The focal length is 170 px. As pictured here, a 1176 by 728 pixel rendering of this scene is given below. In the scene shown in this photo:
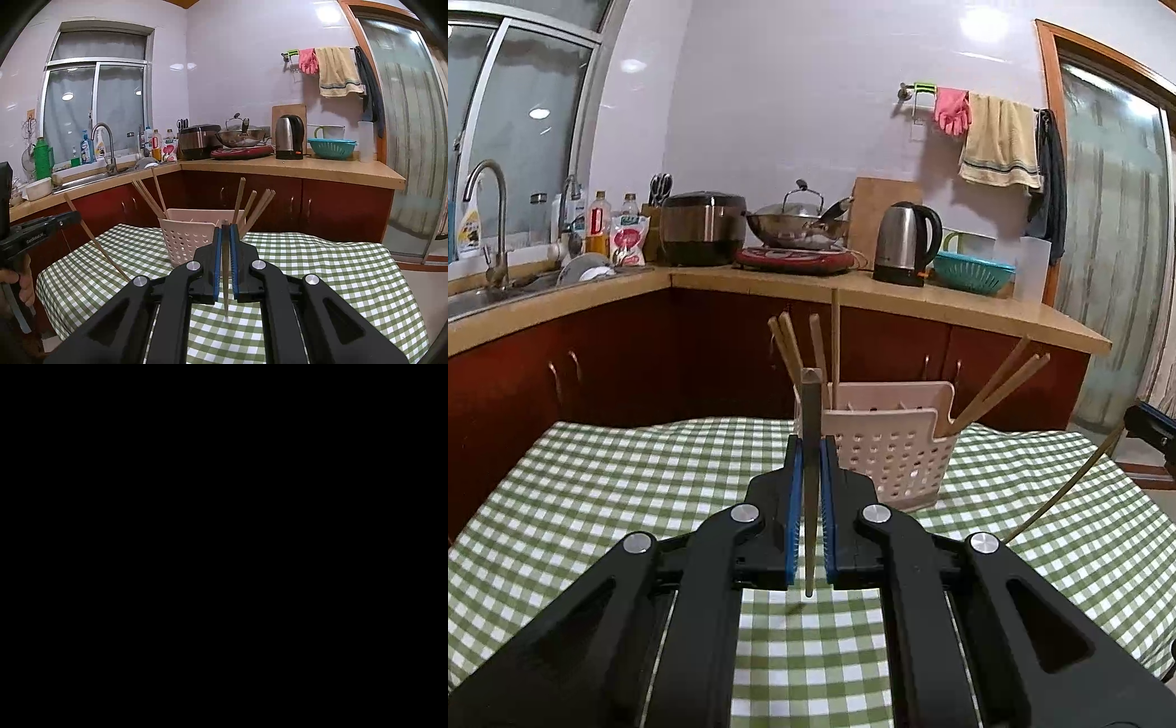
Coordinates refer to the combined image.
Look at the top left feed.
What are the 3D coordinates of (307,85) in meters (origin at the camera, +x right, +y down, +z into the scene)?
(0.555, -0.710, 0.920)

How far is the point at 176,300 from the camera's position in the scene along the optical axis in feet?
0.19

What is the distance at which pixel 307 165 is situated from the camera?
628 mm

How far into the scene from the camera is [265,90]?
3.681ft

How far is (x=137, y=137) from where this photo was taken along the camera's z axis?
4.453 feet

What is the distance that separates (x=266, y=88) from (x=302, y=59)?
0.39 metres

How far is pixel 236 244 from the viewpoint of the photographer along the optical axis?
3.96 inches

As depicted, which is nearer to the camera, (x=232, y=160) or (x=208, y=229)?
(x=208, y=229)

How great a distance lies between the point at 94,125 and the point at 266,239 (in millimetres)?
1516

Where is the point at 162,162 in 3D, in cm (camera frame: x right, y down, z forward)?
(-46.5, -19.7, 120.5)

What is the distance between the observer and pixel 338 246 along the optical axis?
1.296 feet

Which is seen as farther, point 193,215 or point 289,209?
point 289,209

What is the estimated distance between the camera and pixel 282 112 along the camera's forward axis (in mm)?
1075

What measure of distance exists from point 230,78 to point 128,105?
101.0 cm

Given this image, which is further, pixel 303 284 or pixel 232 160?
pixel 232 160

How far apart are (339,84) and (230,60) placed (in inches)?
37.72

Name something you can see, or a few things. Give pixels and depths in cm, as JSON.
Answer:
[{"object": "wooden counter", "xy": [308, 168], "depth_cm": 56.0}, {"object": "white perforated utensil basket", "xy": [185, 238], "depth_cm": 34.2}]

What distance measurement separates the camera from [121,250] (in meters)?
0.46
